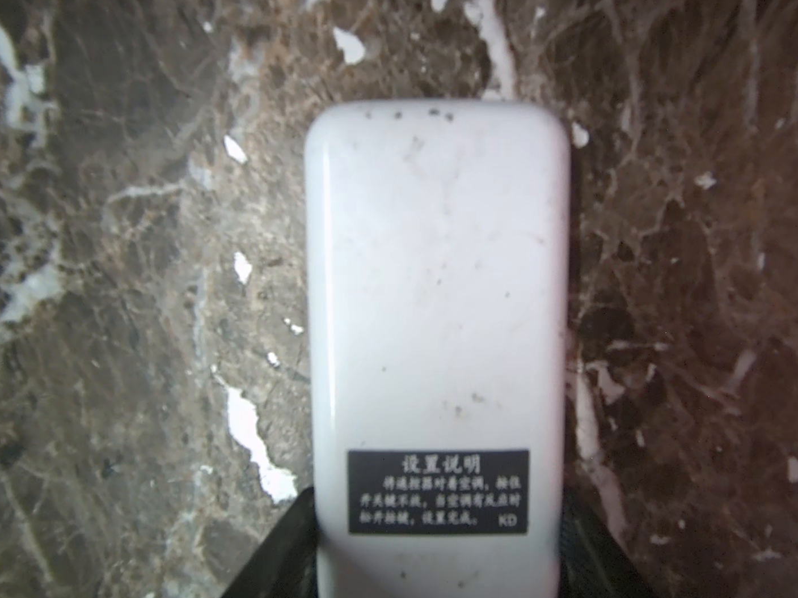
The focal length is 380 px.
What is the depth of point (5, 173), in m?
0.093
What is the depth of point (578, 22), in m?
0.087
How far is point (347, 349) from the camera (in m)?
0.075
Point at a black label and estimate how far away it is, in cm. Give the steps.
Location: (414, 493)
Edges: (348, 493), (528, 492)
Apparent span = √((528 − 348)² + (493 − 492)²) = 180 px
Actual span ≈ 3.6 cm
Distance = focal length × actual span / apparent span = 380 × 3.6 / 180 = 7.6 cm
